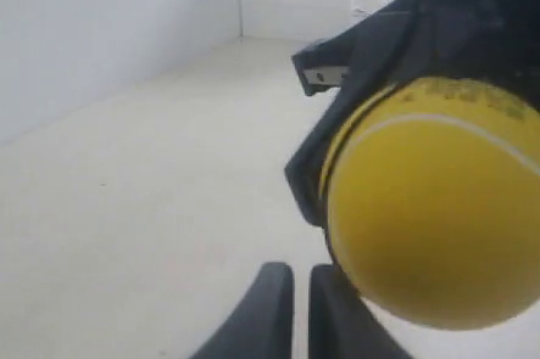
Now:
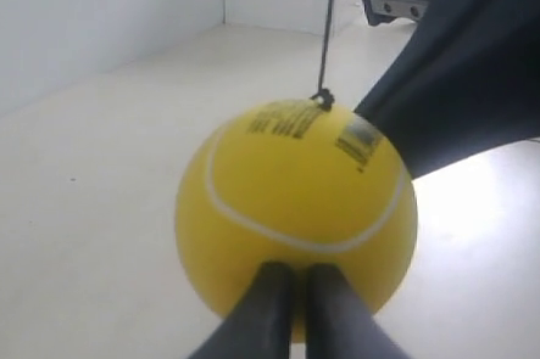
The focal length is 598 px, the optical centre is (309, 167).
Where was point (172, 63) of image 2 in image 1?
[192, 76]
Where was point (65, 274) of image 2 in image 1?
[98, 270]
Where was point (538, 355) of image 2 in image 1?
out of view
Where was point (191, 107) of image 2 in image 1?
[211, 116]
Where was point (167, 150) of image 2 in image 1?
[189, 156]
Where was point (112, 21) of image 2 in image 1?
[135, 37]
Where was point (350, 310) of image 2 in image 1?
on the gripper
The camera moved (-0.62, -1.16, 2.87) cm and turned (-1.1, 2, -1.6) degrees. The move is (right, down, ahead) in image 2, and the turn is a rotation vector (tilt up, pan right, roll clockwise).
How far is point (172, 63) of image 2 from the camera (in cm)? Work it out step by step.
Match in image 1: (192, 76)
Lens distortion: small
Without the rotation = (192, 76) rotated by (1.1, -2, 1.6) degrees = (173, 60)
Shift in y = 60 - 63 = -3 px, too small to triangulate
Estimated depth ~ 94.5 cm
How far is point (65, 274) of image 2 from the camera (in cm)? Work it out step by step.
Match in image 1: (98, 270)
Lens distortion: small
Without the rotation = (98, 270) rotated by (1.1, -2, 1.6) degrees = (72, 253)
Shift in y = 253 - 274 = -21 px
Pixels from centre = 253 - 167 = 86 px
Depth = (focal length * move down - pixels from centre * move ahead) / shift = (598 * (-1.16) - 86 * 2.87) / (-21) = (-693.68 - 246.82) / (-21) = -940.5 / (-21) = 44.8 cm
